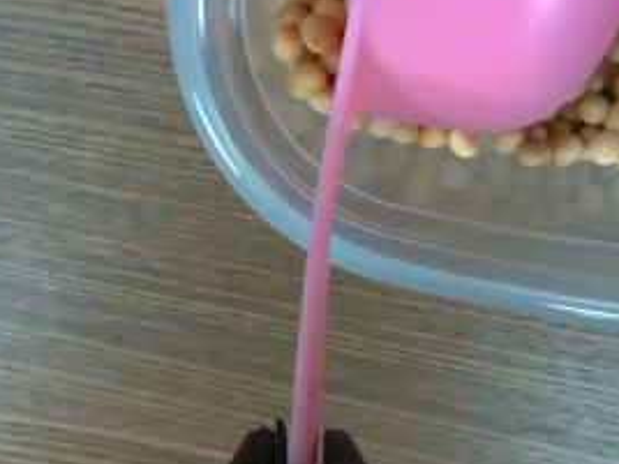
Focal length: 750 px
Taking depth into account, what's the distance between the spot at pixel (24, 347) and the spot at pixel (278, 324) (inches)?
2.9 in.
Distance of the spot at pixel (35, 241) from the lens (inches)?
7.9 in.
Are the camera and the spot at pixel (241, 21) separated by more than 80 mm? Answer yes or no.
Yes.
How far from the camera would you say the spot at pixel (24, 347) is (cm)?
21.5 cm.
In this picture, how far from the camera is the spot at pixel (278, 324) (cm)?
20.5 cm.
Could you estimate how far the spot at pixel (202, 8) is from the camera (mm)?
100 mm.
